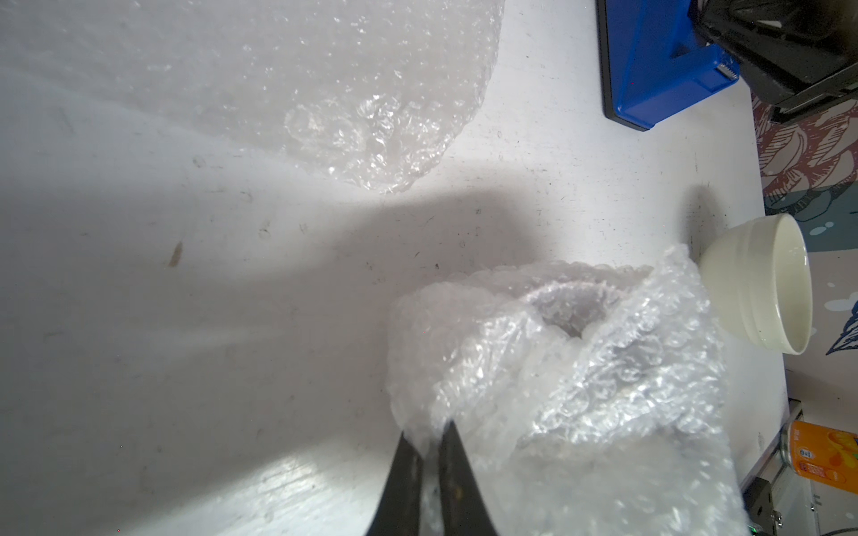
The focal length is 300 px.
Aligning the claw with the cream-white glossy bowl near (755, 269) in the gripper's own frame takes 270 millimetres right and 27 millimetres down.
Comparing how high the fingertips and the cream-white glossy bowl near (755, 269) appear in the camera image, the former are lower.
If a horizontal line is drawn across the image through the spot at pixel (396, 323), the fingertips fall below it.
